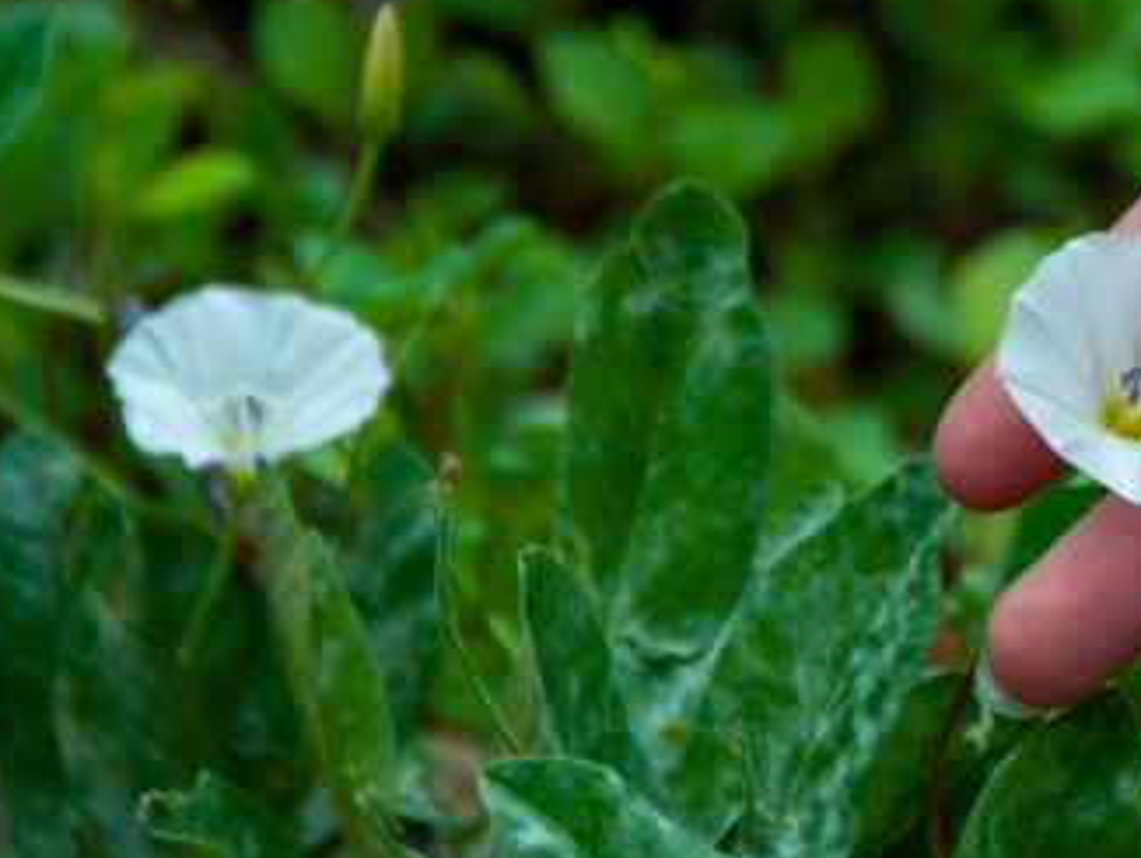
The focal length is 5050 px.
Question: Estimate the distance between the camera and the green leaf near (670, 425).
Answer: It's roughly 883 mm from the lens.

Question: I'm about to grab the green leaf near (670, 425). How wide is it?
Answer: About 35 mm, judging by the image.

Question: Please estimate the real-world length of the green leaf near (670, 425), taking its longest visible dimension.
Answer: It measures roughly 81 mm.

